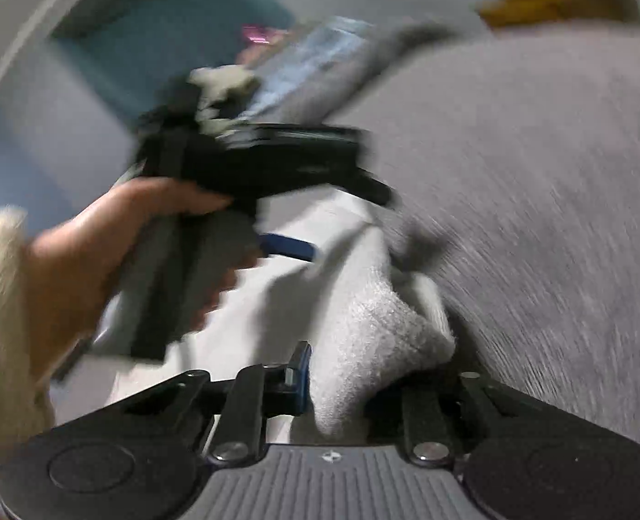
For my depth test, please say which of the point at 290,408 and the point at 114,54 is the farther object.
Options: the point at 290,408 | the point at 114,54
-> the point at 114,54
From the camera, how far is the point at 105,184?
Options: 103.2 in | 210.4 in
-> 103.2 in
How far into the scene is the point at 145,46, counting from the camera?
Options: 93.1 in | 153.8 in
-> 93.1 in
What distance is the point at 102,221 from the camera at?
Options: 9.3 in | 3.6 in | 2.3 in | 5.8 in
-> 5.8 in
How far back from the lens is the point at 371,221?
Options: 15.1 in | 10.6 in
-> 10.6 in
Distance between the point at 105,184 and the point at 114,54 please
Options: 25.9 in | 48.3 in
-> 48.3 in
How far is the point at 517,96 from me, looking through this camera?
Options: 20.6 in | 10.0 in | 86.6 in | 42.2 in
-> 10.0 in
